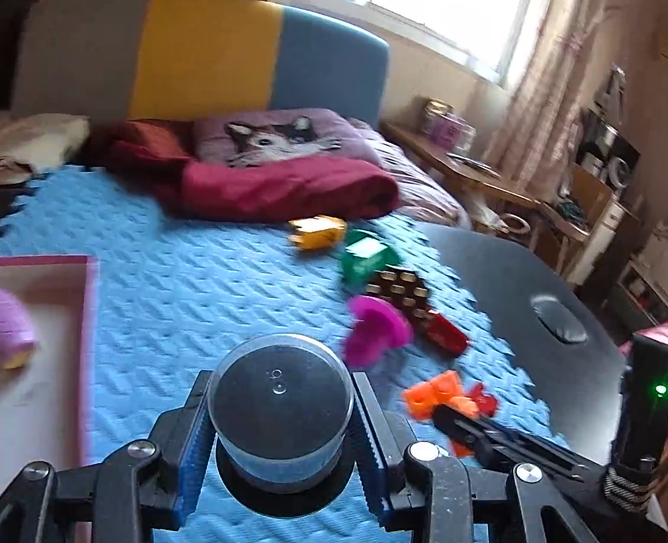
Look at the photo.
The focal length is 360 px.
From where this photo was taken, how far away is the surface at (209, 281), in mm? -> It's roughly 309 mm from the lens.
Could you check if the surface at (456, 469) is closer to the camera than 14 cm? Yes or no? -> Yes.
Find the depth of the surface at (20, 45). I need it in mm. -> It's 551 mm away.
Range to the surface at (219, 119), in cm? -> Estimated at 83.5 cm.
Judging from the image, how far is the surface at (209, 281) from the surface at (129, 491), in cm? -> Close to 26.5 cm.
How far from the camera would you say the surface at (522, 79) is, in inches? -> It's 56.5 in away.
